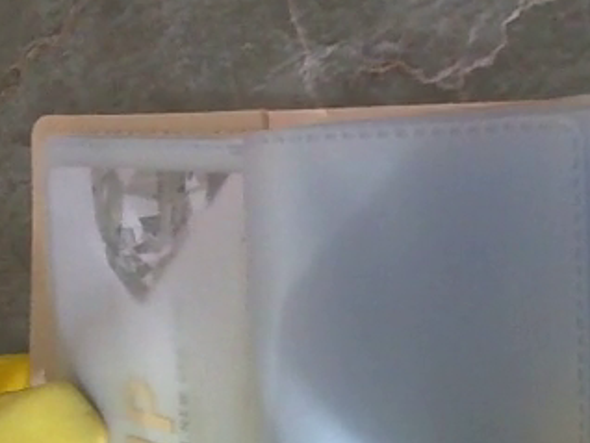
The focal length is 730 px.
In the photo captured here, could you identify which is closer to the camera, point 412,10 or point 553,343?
point 553,343

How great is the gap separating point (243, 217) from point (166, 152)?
19 mm

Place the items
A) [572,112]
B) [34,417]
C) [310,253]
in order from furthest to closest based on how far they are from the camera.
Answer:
[34,417], [310,253], [572,112]

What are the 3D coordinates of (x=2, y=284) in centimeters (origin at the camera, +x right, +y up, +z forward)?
(-6.8, -1.5, 18.3)

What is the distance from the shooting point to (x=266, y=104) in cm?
12.3

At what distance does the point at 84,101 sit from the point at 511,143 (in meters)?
0.102

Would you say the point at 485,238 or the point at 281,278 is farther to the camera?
the point at 281,278

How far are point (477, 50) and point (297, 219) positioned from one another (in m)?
0.034

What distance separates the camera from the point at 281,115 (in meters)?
0.120

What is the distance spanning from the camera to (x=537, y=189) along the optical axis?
0.264 ft

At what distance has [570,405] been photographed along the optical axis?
8.1 cm

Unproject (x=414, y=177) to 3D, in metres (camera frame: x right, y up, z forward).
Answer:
(0.015, 0.006, 0.090)

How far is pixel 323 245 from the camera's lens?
100 mm

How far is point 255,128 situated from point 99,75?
4.5cm

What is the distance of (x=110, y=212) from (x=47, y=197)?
19 mm

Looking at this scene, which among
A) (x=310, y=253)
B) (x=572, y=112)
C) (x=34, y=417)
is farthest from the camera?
(x=34, y=417)

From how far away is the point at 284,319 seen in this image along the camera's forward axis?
10.6cm

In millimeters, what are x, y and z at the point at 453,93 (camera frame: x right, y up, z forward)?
(22, 18, 99)

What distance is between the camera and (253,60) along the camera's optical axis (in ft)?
0.407

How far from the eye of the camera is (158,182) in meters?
0.122

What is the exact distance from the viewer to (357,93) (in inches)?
4.33

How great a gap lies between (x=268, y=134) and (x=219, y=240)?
1.9 cm

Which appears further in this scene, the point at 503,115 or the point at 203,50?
the point at 203,50
